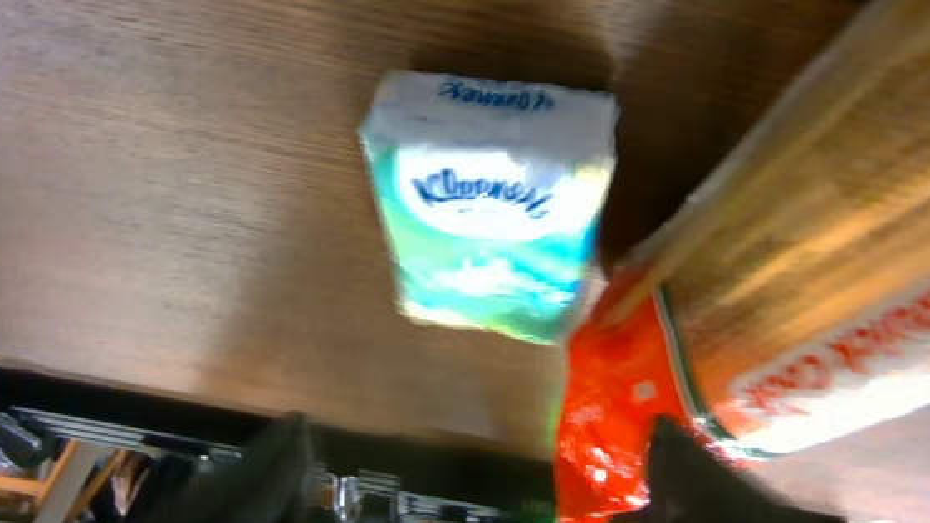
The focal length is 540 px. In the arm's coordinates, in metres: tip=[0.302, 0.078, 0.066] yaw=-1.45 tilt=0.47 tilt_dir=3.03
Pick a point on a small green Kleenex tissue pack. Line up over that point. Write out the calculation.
Small green Kleenex tissue pack: at (489, 205)
Where the gripper would land: (499, 239)
Gap right in the picture: about -0.003 m
Gap up in the picture: about 0.010 m
Picture right, in the arm's axes = (cos(yaw), sin(yaw)) = (cos(-1.45), sin(-1.45)) = (0.121, -0.993)
Picture up, in the arm's axes = (-sin(yaw), cos(yaw)) = (0.993, 0.121)
Move = gap right * picture right + gap up * picture up = -0.003 * (0.121, -0.993) + 0.010 * (0.993, 0.121) = (0.010, 0.004) m
Goal = tip + move = (0.302, 0.078) + (0.010, 0.004) = (0.312, 0.082) m
Length of the move = sqrt(0.010^2 + 0.004^2) = 0.011 m
Lined up before the move (within 0.02 m)? 0.011 < 0.02, so yes
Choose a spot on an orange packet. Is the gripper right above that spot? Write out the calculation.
Orange packet: at (811, 312)
Where the gripper would land: (499, 239)
Gap right in the picture: about 0.057 m
Gap up in the picture: about 0.014 m, after correcting for the viewing angle (in raw pixels, the point is below the landing spot)
Picture right, in the arm's axes = (cos(yaw), sin(yaw)) = (cos(-1.45), sin(-1.45)) = (0.121, -0.993)
Picture up, in the arm's axes = (-sin(yaw), cos(yaw)) = (0.993, 0.121)
Move = gap right * picture right + gap up * picture up = 0.057 * (0.121, -0.993) + 0.014 * (0.993, 0.121) = (0.021, -0.055) m
Goal = tip + move = (0.302, 0.078) + (0.021, -0.055) = (0.323, 0.023) m
Length of the move = sqrt(0.021^2 + (-0.055)^2) = 0.059 m
Lined up (within 0.02 m)? 0.059 >= 0.02, so no
